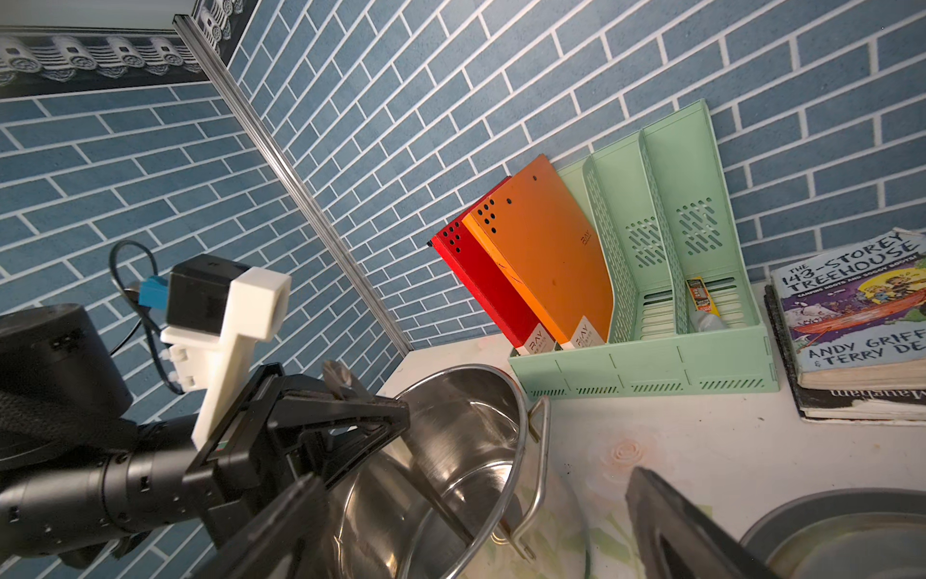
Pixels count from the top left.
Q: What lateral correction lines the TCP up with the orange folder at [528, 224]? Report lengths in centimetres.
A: 8.5 cm to the right
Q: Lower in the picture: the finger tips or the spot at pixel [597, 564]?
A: the spot at pixel [597, 564]
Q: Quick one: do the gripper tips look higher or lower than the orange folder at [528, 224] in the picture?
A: lower
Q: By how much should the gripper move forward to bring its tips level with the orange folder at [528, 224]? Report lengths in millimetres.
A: 404 mm
